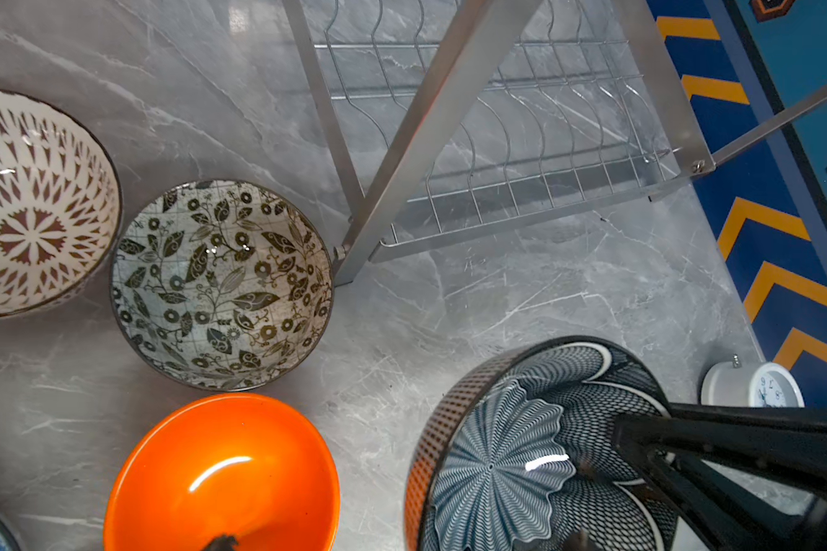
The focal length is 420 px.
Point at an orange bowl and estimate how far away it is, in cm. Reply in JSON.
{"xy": [221, 502], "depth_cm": 24.7}
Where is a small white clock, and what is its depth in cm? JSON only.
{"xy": [754, 385], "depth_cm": 39.1}
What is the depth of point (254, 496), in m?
0.25
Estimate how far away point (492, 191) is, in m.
0.39
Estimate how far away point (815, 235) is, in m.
0.47
